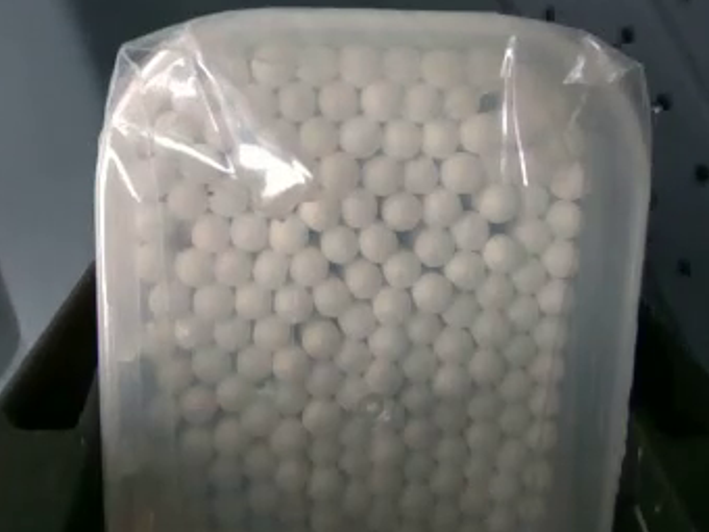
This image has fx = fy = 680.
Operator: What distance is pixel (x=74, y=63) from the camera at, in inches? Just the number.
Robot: 8.5
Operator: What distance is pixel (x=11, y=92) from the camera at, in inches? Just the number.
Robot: 8.2
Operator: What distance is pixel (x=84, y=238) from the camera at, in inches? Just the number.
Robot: 8.0
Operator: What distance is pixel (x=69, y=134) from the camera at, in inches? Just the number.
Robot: 8.3
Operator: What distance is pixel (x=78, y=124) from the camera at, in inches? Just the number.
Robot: 8.4
